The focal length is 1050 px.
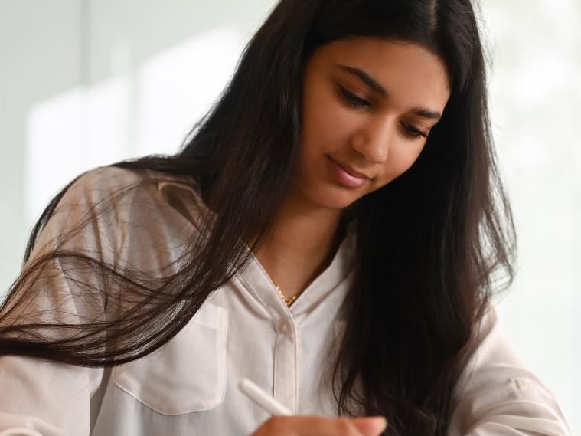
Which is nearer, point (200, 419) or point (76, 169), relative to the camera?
point (200, 419)

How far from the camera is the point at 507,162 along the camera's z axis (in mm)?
3123

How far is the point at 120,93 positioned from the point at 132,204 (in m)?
1.20

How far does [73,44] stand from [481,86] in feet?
4.25

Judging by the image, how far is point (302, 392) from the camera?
1.54 meters

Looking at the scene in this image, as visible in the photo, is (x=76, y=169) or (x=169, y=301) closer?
(x=169, y=301)

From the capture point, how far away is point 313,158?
1.49 m

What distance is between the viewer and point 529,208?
10.3 feet

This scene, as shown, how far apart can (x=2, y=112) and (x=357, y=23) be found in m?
1.30

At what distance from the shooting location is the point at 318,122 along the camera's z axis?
4.84 feet

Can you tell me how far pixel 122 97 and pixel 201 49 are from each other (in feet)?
0.81

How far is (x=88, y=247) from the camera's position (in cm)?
145

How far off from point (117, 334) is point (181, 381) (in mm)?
149

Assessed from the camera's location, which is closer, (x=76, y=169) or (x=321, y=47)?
(x=321, y=47)

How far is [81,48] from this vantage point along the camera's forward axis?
2.63 metres

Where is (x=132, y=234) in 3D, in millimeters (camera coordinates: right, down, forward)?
(-223, 23, 1512)

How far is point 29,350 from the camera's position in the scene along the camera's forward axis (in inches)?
49.5

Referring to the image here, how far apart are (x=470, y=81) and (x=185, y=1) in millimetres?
1295

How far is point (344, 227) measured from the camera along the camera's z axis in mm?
1711

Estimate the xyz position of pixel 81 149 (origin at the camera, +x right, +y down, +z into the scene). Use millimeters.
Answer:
(-507, -165, 2620)

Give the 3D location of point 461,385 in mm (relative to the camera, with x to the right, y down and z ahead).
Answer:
(261, 256, 1573)
